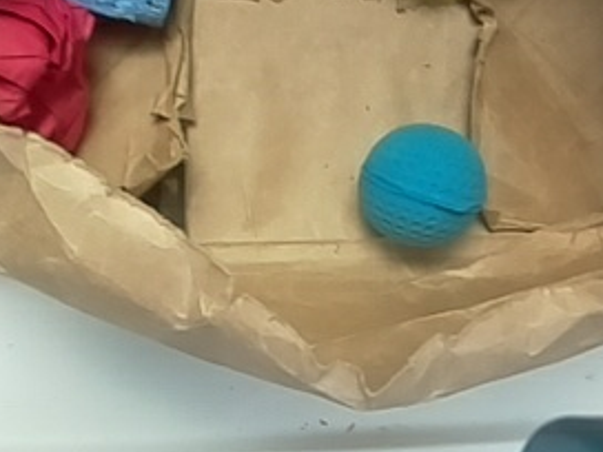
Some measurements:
The ball at (424, 180) is how far from the camera? Roughly is fine. Reply in plain English.
Relative to the camera, the ball at (424, 180) sits at a depth of 9 inches.
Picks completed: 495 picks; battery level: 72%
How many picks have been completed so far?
So far, 495 picks have been completed.
am i right that the spot at pixel (80, 278) is further from camera than the spot at pixel (187, 107)
no
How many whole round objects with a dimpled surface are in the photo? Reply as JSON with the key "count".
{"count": 1}
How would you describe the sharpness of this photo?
Slightly soft and low resolution
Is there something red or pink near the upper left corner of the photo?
Yes, there is a crumpled reddish-pink item in the upper left corner.
